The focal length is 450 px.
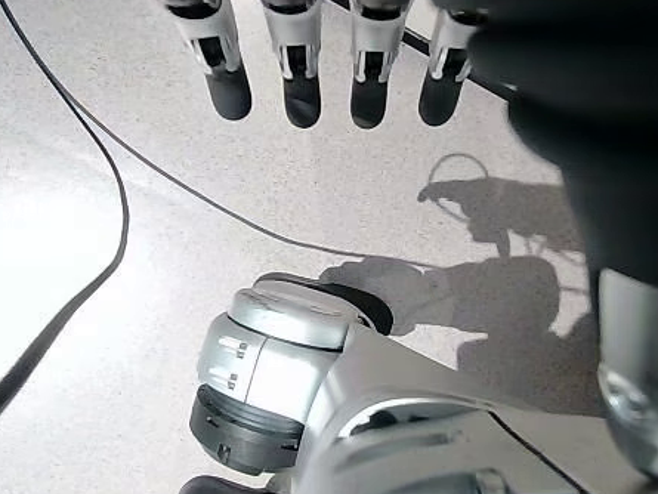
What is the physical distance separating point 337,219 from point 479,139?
9.98 inches

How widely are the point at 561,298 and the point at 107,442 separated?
2.101ft

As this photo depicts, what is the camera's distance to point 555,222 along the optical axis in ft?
2.257

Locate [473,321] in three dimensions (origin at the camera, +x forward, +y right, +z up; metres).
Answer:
(0.649, 0.207, -0.106)

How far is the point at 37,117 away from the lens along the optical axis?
525 mm

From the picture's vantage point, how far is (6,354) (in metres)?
0.516

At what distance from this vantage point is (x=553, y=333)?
66.7 cm

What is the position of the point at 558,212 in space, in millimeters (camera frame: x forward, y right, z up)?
(692, 349, 53)

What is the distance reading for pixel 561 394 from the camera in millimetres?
661

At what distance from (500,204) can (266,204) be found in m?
0.348

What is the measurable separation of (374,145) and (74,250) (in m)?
0.403

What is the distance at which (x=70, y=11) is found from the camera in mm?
535

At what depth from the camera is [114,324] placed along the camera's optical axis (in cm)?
53.8

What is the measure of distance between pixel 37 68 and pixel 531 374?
2.469 ft

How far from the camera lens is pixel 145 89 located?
1.800 feet

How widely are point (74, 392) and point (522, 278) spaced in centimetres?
61.0

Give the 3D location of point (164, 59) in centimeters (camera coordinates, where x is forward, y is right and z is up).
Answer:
(55.3, -20.1, 23.0)

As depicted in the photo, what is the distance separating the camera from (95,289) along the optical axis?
0.534 meters
